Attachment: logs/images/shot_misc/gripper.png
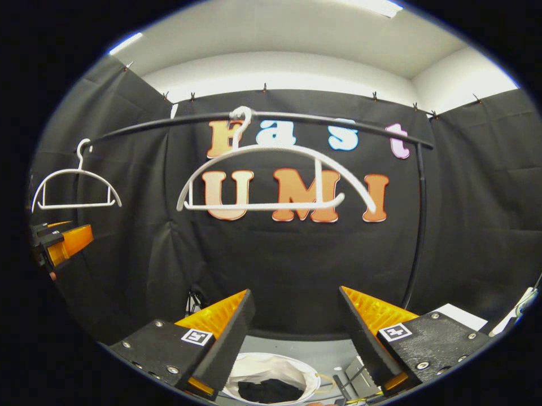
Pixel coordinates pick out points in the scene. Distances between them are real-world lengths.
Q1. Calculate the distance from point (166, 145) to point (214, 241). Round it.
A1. I get 88 centimetres.

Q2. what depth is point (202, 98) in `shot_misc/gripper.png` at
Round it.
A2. I'd say 117 centimetres.

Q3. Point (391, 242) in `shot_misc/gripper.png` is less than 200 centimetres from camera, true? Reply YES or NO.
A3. YES

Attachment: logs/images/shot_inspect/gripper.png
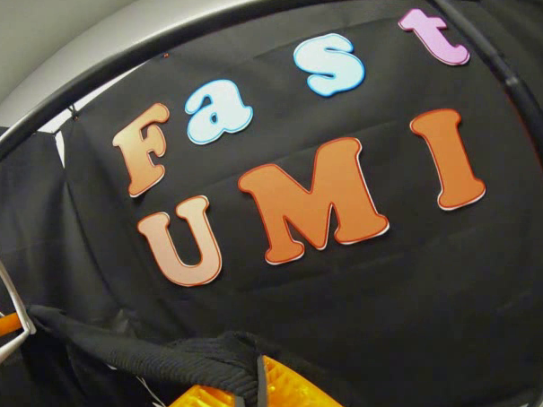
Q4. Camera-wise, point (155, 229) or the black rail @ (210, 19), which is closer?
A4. Going with the black rail @ (210, 19).

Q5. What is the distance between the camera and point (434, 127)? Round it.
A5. 73 centimetres.

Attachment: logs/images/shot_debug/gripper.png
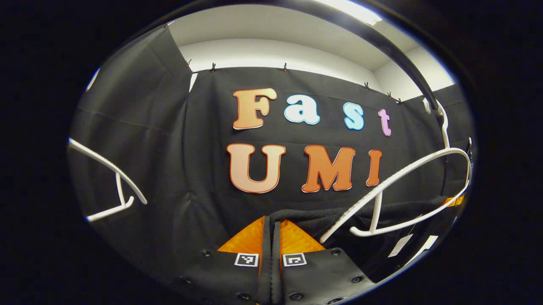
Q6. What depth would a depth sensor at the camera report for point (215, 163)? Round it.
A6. Point (215, 163) sits about 76 centimetres away.

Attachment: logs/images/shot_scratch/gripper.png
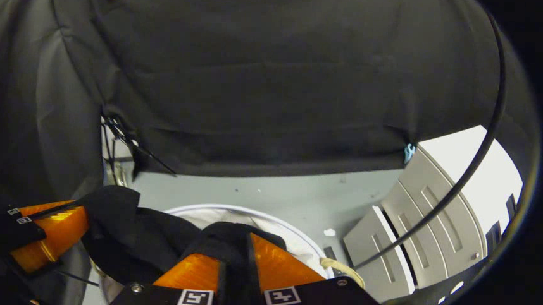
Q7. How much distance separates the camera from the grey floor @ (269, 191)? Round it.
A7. It's about 108 centimetres away.

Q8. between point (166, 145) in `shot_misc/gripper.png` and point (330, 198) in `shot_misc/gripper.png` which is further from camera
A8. Point (166, 145) in `shot_misc/gripper.png` sits farther back.

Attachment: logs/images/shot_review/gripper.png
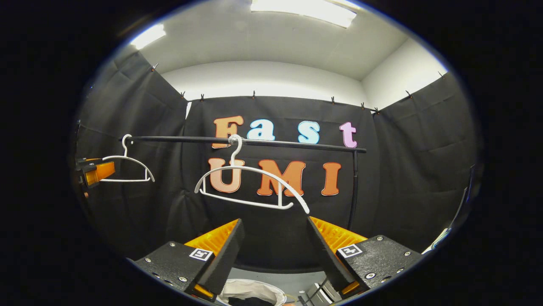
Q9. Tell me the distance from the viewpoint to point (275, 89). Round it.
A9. 203 centimetres, roughly.

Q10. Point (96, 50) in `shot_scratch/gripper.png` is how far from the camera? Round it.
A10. Close to 52 centimetres.

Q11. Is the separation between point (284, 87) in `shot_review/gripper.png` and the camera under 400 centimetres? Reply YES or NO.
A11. YES

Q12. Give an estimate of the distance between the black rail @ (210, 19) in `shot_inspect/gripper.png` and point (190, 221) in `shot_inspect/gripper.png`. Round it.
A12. roughly 83 centimetres

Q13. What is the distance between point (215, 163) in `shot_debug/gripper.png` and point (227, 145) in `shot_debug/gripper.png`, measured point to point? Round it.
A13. Best guess: 14 centimetres.

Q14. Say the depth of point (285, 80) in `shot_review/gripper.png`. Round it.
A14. About 208 centimetres.

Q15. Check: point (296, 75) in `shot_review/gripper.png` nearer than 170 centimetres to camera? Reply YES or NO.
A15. NO

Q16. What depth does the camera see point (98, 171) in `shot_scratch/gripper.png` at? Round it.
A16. 74 centimetres or so.

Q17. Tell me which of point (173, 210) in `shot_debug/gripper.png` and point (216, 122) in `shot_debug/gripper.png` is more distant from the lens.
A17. Point (216, 122) in `shot_debug/gripper.png` sits farther back.

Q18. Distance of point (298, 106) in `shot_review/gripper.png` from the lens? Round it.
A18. That's 127 centimetres.

